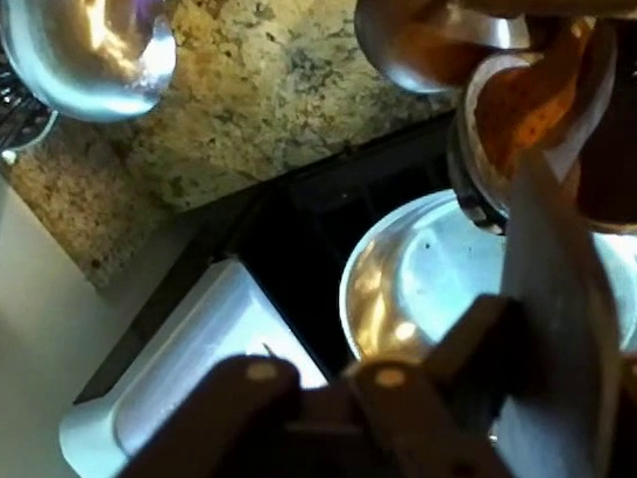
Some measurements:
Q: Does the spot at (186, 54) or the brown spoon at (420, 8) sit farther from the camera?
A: the spot at (186, 54)
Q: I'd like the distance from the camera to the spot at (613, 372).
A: 0.121 metres
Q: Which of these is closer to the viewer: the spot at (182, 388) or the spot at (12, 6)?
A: the spot at (12, 6)
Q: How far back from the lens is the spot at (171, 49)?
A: 0.453 metres
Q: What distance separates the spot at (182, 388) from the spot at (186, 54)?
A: 0.274 metres
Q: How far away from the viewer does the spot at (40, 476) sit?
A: 0.617 metres
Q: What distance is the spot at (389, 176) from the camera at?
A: 0.677 metres
